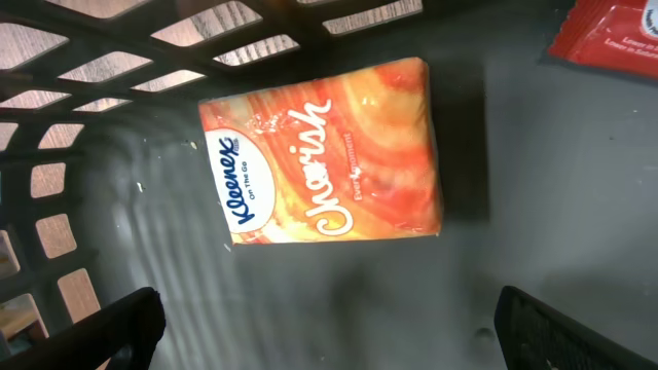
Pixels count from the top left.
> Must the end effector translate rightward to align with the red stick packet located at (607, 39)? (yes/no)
yes
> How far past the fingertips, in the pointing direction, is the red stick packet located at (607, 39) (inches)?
0.8in
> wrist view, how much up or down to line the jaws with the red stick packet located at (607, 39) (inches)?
up 2.7in
